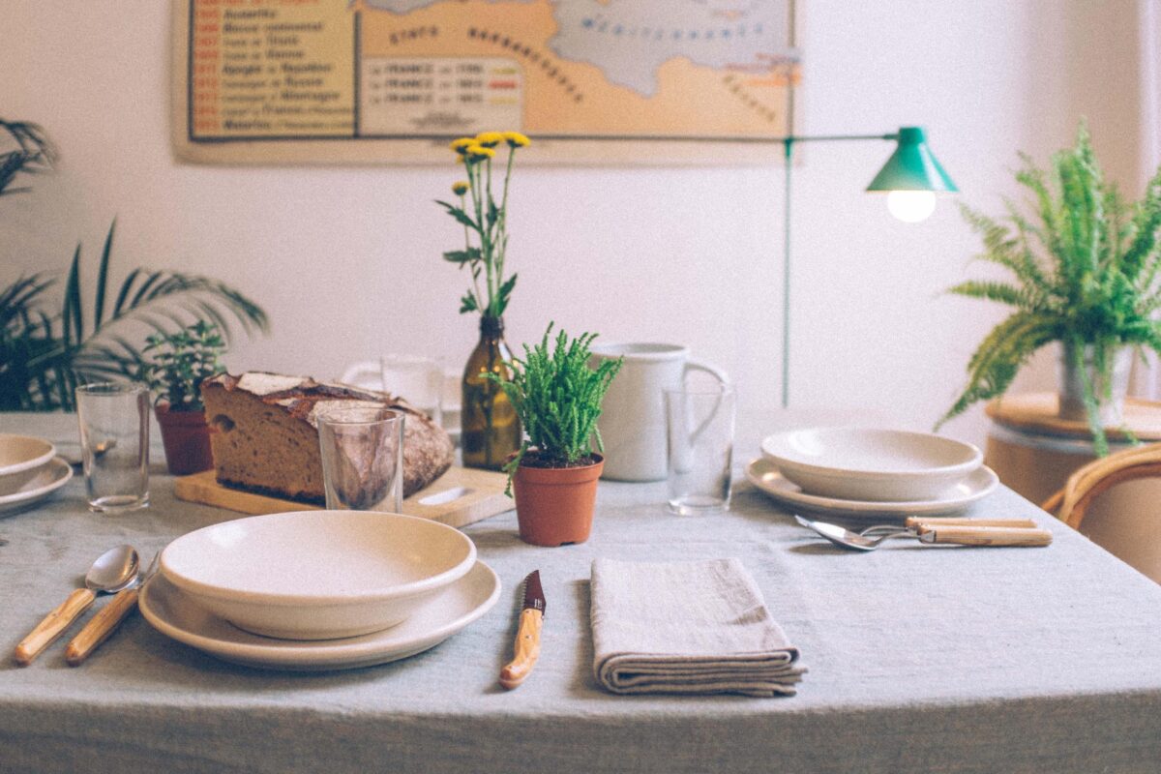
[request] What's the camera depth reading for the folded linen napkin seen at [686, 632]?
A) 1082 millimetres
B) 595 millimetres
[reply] A)
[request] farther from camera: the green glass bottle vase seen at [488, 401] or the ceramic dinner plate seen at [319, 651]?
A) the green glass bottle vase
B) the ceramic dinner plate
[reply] A)
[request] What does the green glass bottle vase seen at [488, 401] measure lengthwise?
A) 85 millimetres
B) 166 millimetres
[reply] B)
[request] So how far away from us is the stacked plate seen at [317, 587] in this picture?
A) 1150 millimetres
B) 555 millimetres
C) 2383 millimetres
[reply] A)
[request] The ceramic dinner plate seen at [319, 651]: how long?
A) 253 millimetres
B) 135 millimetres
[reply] A)
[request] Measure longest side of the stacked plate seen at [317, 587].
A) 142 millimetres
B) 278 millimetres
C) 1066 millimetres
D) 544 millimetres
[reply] B)
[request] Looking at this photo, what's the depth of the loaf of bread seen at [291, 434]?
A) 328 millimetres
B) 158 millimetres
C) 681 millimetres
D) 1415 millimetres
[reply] D)
